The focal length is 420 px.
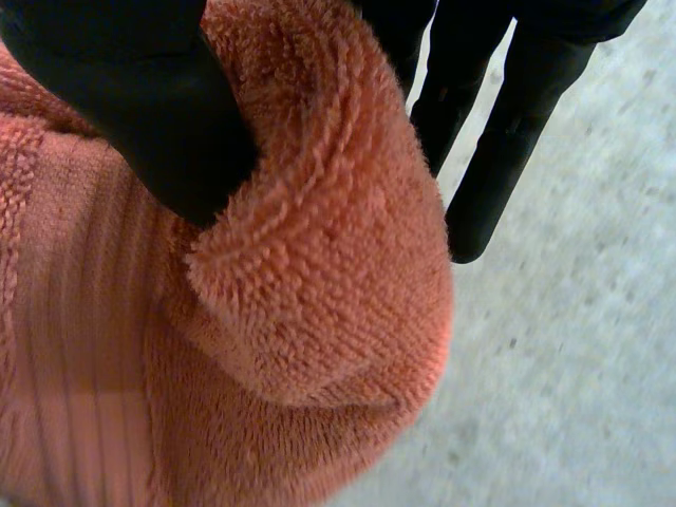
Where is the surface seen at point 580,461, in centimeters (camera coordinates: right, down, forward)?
(26.6, 22.9, 44.6)

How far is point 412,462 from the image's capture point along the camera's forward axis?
436 millimetres

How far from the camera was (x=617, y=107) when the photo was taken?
55.8 cm

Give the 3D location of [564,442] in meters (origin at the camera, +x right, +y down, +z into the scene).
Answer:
(0.251, 0.210, 0.450)

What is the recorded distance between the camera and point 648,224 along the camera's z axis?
1.705 feet

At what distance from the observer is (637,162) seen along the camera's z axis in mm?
540

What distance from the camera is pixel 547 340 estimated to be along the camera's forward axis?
0.476 metres

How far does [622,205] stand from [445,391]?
33.1 cm

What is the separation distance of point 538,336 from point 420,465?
196 mm

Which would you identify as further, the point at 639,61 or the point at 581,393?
the point at 639,61

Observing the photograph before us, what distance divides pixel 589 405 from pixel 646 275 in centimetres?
17.7

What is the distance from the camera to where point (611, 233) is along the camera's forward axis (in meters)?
0.513

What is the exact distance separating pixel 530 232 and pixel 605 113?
0.211 m

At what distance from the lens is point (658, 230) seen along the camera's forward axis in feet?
1.700

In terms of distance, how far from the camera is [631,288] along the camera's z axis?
0.498m

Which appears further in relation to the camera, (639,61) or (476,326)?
(639,61)

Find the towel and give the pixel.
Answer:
(264, 317)
